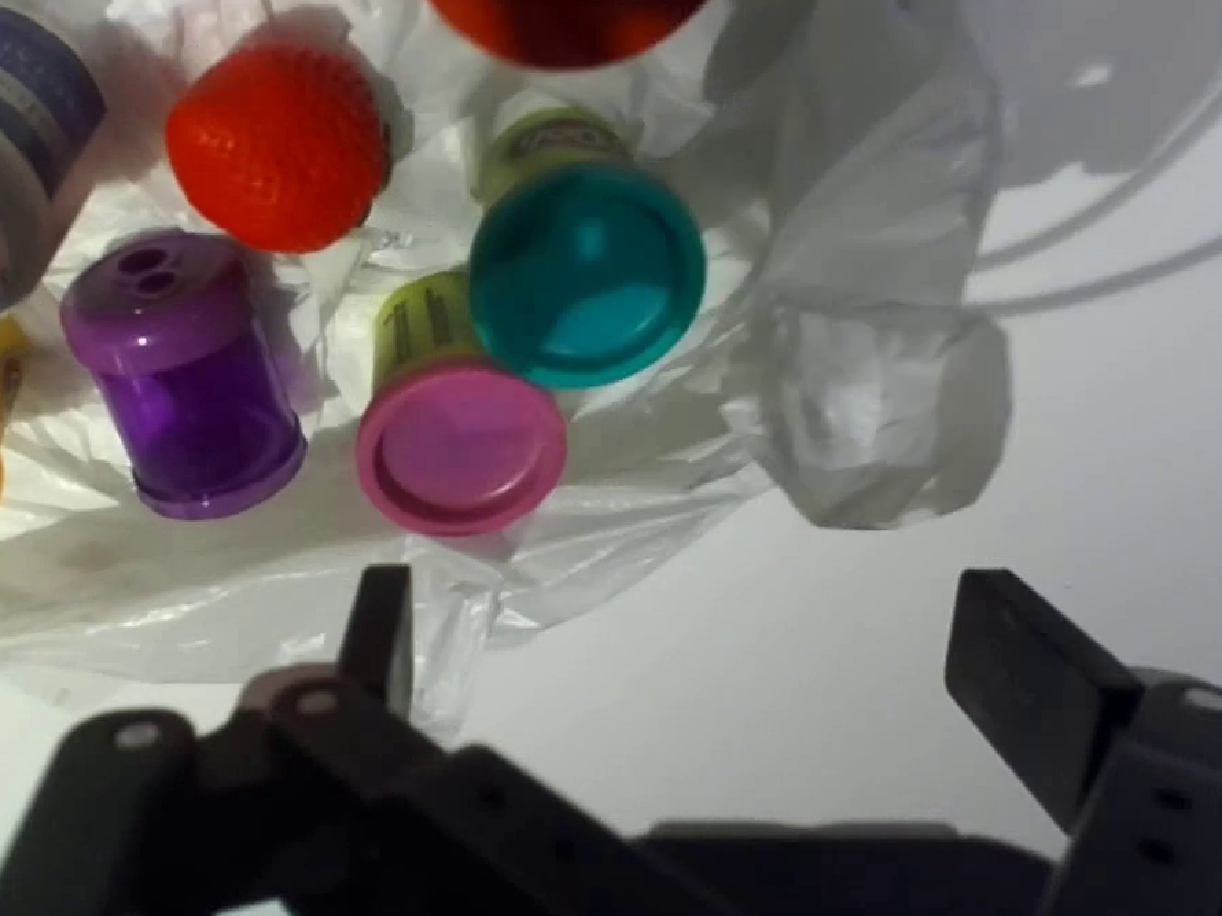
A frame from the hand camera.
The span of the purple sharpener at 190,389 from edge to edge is 4 cm.
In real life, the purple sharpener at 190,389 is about 7 cm long.
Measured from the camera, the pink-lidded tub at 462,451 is 23 cm away.
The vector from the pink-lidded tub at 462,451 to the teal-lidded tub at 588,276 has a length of 5 cm.
